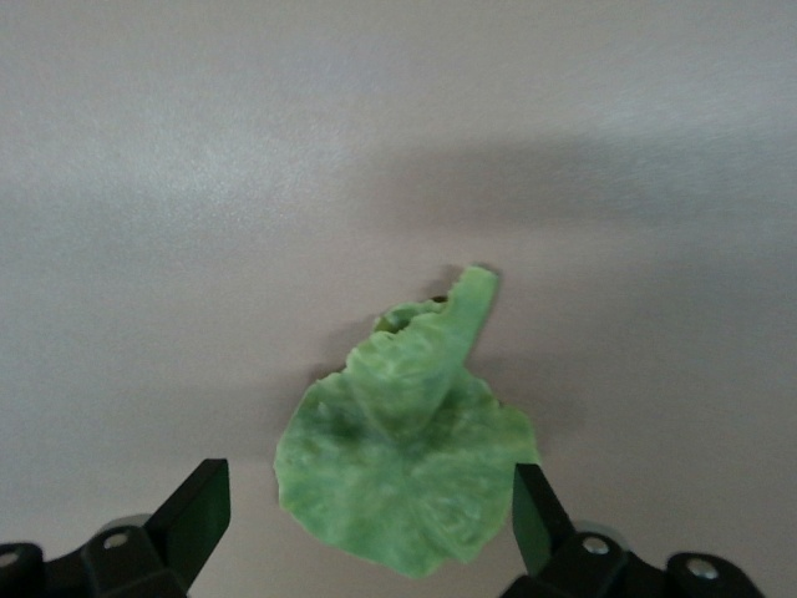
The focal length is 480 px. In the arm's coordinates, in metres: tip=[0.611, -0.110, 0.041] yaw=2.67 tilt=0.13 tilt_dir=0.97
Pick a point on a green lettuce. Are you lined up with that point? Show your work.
Green lettuce: at (405, 467)
Going straight down, the gripper lands at: (378, 436)
Error right in the picture ≈ 0.011 m
Error up in the picture ≈ -0.016 m
Picture right, in the arm's axes = (cos(yaw), sin(yaw)) = (cos(2.67), sin(2.67)) = (-0.891, 0.454)
Picture up, in the arm's axes = (-sin(yaw), cos(yaw)) = (-0.454, -0.891)
Move = error right × picture right + error up × picture up = 0.011 × (-0.891, 0.454) + (-0.016) × (-0.454, -0.891) = (-0.003, 0.019) m
Goal = tip + move = (0.611, -0.110) + (-0.003, 0.019) = (0.608, -0.091) m
Length of the move = √((-0.003)² + 0.019²) = 0.019 m
Lined up (within 0.02 m)? 0.019 < 0.02, so yes
